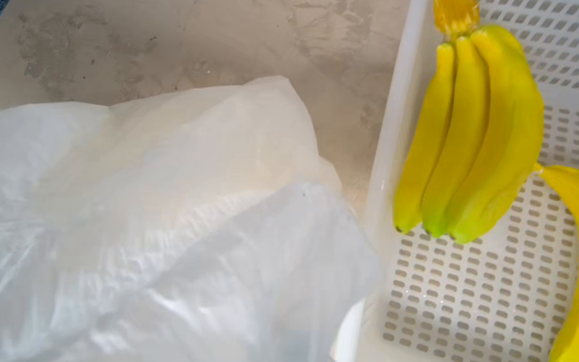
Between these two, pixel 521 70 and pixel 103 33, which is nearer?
pixel 521 70

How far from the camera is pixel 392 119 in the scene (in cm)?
24.2

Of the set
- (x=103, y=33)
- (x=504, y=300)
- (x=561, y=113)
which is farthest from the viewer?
(x=103, y=33)

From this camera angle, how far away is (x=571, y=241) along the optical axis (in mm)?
299

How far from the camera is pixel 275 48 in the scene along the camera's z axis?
384 millimetres

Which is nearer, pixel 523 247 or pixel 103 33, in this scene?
pixel 523 247

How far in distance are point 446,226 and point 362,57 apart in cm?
22.6

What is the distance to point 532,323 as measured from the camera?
290 millimetres

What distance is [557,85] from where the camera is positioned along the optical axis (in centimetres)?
31.4

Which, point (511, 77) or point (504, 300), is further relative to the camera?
point (504, 300)

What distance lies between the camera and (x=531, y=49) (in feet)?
0.952

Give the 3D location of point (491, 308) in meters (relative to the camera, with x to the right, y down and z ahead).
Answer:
(0.196, 0.115, 0.296)

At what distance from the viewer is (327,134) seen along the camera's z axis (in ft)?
1.165

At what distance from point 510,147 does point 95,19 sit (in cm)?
50.4

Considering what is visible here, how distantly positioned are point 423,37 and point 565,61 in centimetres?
16.0

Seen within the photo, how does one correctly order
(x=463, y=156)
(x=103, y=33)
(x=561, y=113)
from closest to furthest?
(x=463, y=156), (x=561, y=113), (x=103, y=33)

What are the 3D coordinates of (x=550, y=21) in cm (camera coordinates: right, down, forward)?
(23.1, -13.2, 26.5)

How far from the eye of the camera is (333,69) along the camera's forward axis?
1.213 ft

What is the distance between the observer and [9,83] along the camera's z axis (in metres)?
0.424

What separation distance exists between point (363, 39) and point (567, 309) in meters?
0.334

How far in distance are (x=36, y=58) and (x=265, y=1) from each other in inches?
12.44

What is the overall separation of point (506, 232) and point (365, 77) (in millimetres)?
215

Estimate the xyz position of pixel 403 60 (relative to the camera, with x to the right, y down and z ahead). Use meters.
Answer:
(0.093, -0.091, 0.248)
